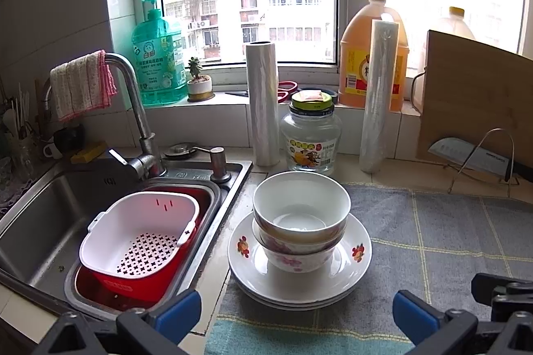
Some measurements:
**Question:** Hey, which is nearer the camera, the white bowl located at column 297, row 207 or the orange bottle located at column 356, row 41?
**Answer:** the white bowl

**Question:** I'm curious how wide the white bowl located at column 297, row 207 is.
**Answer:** 10.7 cm

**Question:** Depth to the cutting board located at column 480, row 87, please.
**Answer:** 45.9 cm

